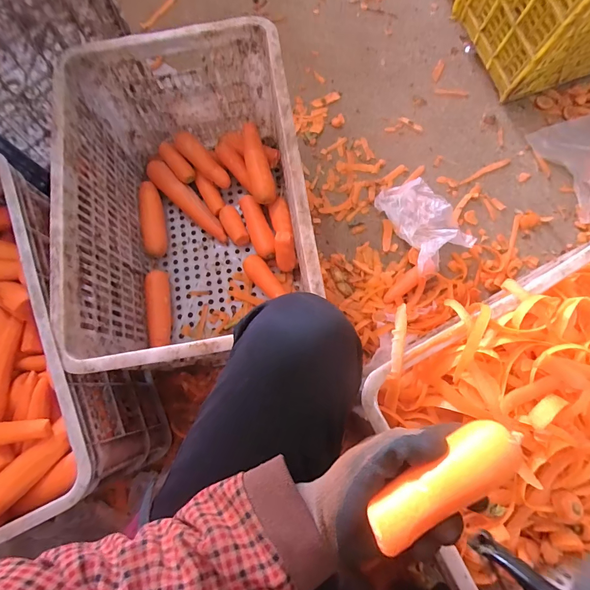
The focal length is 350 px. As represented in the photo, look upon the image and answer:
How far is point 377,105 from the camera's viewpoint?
2.755 ft

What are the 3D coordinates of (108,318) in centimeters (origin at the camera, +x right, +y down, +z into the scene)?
(-29.7, 3.7, 56.3)

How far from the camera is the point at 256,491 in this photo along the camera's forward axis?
26.8cm

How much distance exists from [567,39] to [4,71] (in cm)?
100.7

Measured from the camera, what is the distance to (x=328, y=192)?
30.96 inches

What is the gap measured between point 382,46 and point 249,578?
41.89 inches

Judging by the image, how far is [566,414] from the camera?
1.347 ft

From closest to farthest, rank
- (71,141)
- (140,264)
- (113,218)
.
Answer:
(71,141) < (113,218) < (140,264)

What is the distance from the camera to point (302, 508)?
263 mm

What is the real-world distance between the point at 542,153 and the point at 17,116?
109.0 centimetres

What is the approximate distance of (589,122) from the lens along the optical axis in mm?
805

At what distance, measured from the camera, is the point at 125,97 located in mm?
641

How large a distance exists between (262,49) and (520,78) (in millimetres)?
560

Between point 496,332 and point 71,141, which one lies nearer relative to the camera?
point 496,332

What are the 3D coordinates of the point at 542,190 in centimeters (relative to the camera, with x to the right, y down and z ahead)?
(54.6, -22.9, 77.7)

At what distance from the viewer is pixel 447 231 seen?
720mm

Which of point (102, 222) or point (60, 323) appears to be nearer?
point (60, 323)

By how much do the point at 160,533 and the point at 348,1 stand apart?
116.5 cm

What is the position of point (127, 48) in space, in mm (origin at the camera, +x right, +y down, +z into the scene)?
(-269, -396, 567)

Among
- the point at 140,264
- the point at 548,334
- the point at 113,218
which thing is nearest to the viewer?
the point at 548,334

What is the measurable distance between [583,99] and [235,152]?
81.6cm

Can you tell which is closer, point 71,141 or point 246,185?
point 71,141

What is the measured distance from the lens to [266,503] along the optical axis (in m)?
0.264
